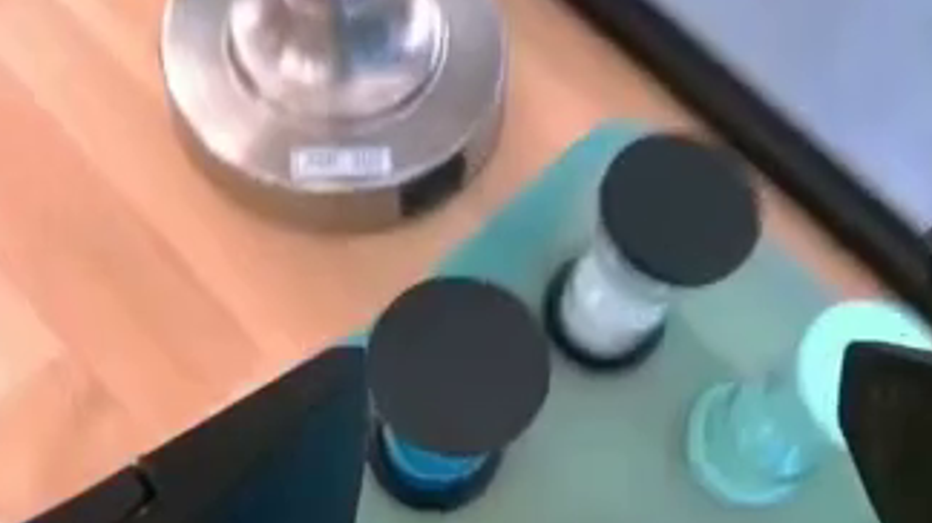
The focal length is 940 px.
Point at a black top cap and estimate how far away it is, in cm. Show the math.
Position in the image: (458, 357)
Edge pixels: (458, 280), (458, 452)
Apparent span = 452 - 280 = 172 px
Actual span ≈ 4.3 cm
Depth = focal length × actual span / apparent span = 940 × 4.3 / 172 = 23.5 cm
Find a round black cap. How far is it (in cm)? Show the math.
Position in the image: (683, 214)
Edge pixels: (602, 211), (757, 211)
Apparent span = 757 - 602 = 155 px
Actual span ≈ 4.5 cm
Depth = focal length × actual span / apparent span = 940 × 4.5 / 155 = 27.3 cm
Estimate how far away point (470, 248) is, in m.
0.35
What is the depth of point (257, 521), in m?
0.07
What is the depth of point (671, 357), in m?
0.35
